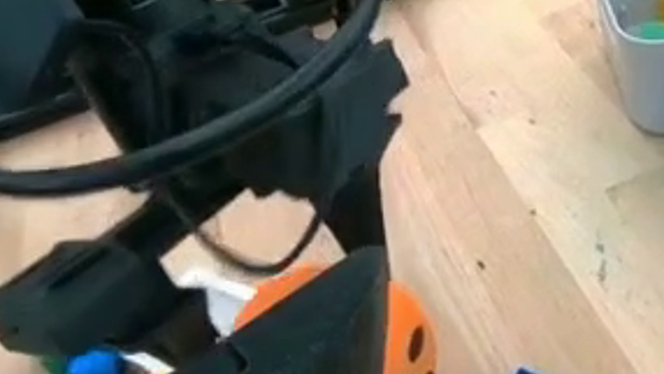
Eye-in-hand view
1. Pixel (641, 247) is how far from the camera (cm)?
~40.6 centimetres
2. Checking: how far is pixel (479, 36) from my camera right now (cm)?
~60.0 centimetres
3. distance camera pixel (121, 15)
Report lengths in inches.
~9.9 inches
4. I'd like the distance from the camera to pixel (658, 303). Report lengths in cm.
~37.9 centimetres
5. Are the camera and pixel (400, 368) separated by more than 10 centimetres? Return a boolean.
true
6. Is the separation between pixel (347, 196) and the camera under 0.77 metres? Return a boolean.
true
